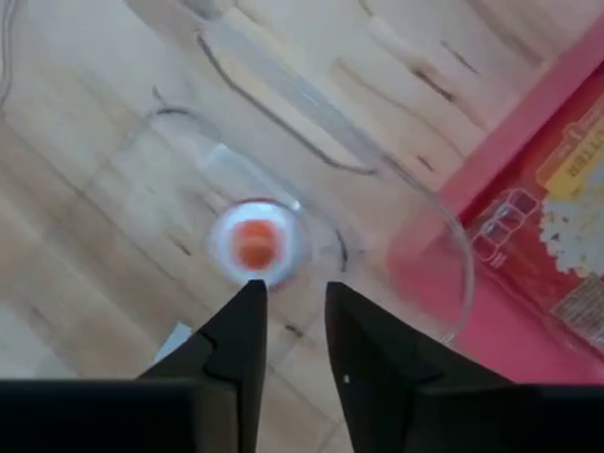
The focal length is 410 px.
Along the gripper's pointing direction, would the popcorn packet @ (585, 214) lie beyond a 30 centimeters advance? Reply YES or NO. NO
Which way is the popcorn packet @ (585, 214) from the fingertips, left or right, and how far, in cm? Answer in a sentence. The sideways correction needed to align the end effector with the popcorn packet @ (585, 214) is 15.8 centimeters right.
